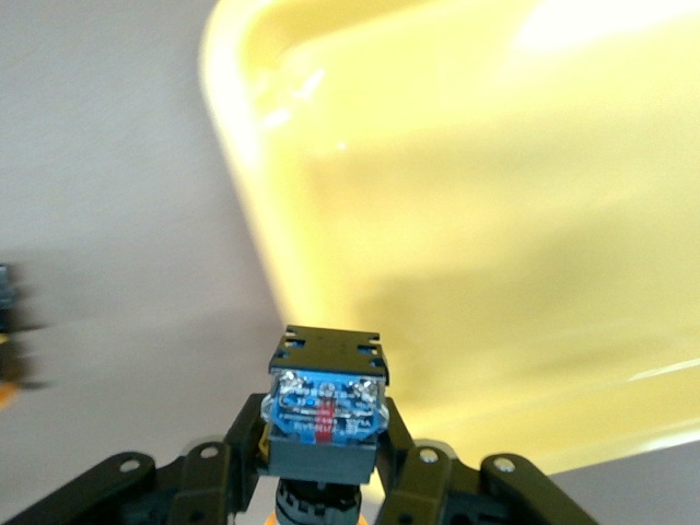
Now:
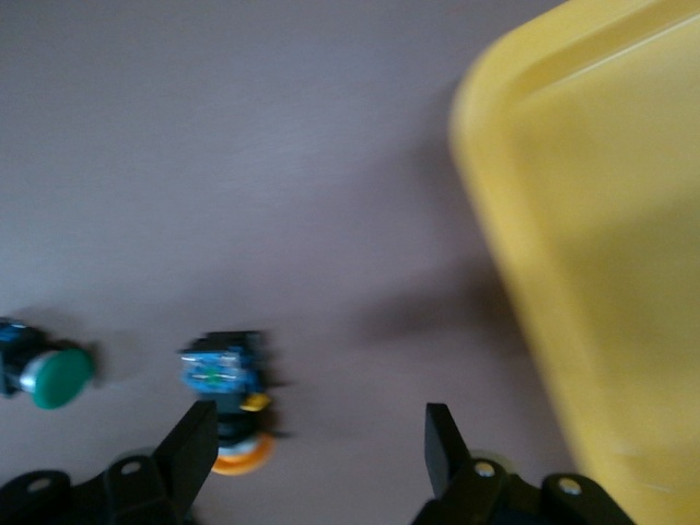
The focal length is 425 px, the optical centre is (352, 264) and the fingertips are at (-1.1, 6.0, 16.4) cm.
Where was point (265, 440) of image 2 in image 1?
[5, 390]
